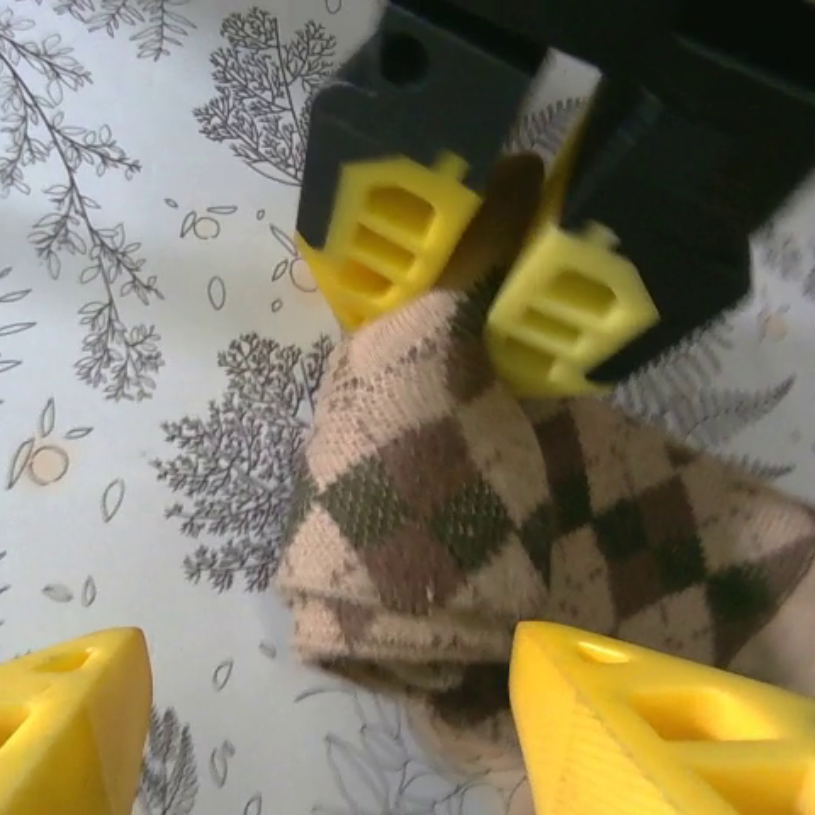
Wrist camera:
**Is the closest approach of the TCP's axis to the argyle sock near column 510, row 498 within 5 cm? (yes/no)**
yes

**Tell me how much farther the gripper must advance to line up with the argyle sock near column 510, row 498.**
2.5 cm

